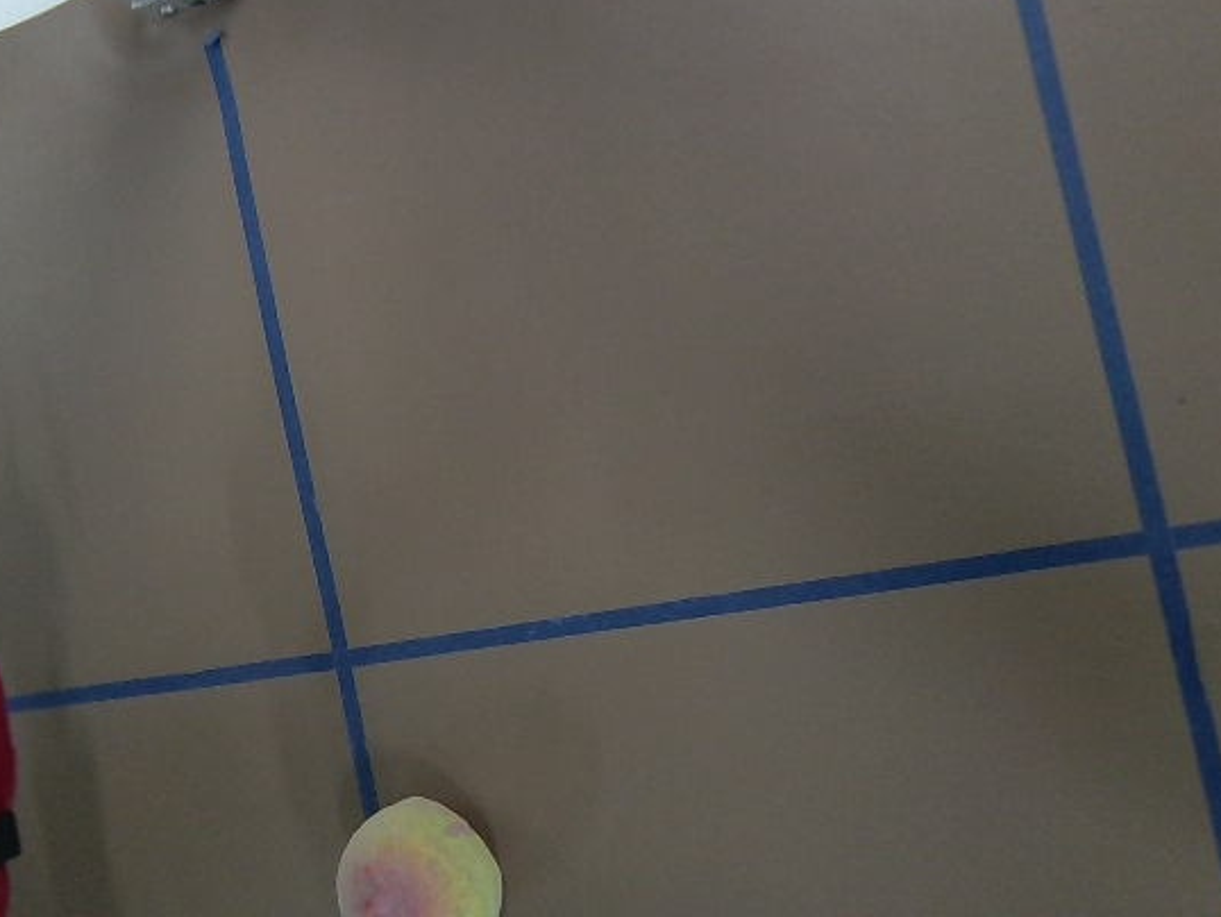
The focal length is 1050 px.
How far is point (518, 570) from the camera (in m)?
0.53
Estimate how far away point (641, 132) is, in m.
0.51
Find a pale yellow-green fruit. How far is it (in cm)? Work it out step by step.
Location: (416, 861)
Edges: (343, 856), (491, 856)
Size in pixels = 491 − 343 = 148 px
Physical size ≈ 7.1 cm
Distance = focal length × physical size ÷ size in pixels = 1050 × 7.1 ÷ 148 = 50.4 cm
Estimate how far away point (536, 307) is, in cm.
52.8
